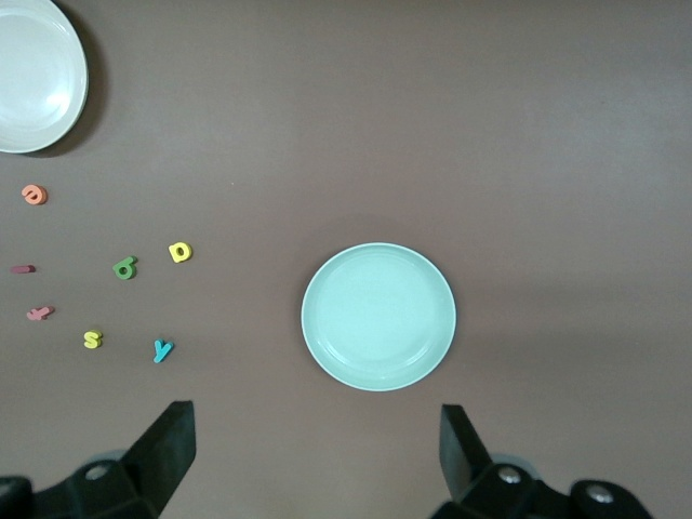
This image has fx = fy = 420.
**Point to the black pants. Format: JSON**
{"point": null}

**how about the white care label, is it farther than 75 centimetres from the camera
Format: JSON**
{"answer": null}

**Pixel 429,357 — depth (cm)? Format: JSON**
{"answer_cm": 55.7}

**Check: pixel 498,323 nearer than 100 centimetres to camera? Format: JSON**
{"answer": true}

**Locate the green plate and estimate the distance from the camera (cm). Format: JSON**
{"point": [378, 315], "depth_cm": 56.2}

